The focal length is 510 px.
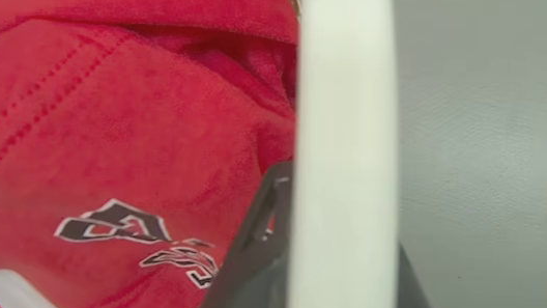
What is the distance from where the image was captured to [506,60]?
0.997ft

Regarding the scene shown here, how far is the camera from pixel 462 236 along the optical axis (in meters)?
0.31

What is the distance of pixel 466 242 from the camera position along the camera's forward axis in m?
0.30

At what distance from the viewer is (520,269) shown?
0.29 m

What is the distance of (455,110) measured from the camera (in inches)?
11.89
